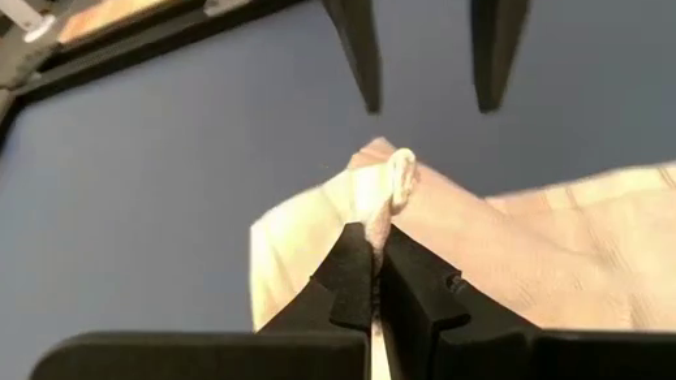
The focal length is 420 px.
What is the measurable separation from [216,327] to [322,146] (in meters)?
0.13

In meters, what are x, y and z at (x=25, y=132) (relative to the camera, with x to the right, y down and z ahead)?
(-0.348, -0.065, 0.458)

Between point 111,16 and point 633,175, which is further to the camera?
point 111,16

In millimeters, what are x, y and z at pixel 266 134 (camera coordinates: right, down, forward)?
(-52, -40, 301)

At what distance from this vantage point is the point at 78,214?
34.1 cm

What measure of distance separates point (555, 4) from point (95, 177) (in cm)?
37.3

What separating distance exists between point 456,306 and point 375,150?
19.3 cm

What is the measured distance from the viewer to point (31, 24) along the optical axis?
3203mm

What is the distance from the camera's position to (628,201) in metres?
0.19

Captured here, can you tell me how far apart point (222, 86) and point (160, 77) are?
90mm

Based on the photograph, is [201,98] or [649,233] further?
[201,98]

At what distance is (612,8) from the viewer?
24.4 cm

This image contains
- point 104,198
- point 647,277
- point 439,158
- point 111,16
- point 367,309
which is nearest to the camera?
point 367,309

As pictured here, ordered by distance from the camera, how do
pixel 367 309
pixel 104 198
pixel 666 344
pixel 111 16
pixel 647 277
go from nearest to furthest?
pixel 666 344 < pixel 367 309 < pixel 647 277 < pixel 104 198 < pixel 111 16

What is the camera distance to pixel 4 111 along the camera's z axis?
1.558 ft

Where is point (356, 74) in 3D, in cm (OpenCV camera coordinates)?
(0.6, -4.0, 14.7)

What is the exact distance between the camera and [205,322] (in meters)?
0.24

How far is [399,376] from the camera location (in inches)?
3.25

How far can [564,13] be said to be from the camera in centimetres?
25.6

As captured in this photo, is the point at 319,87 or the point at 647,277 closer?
the point at 647,277

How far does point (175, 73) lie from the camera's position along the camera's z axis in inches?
15.50

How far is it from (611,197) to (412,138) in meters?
0.11

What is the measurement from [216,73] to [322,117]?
0.440 ft
